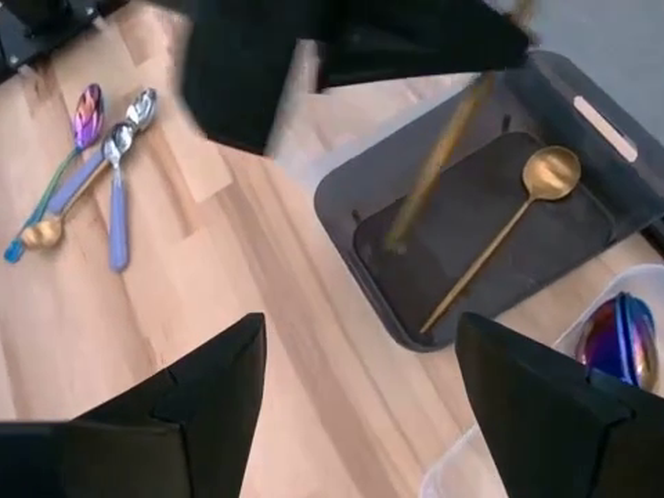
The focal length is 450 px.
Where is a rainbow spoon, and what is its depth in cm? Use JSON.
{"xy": [87, 118], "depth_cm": 47.5}
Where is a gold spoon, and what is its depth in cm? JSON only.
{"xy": [552, 170], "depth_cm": 34.0}
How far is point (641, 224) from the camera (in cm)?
28.1
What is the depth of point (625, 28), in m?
1.329
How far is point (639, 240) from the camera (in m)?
0.331
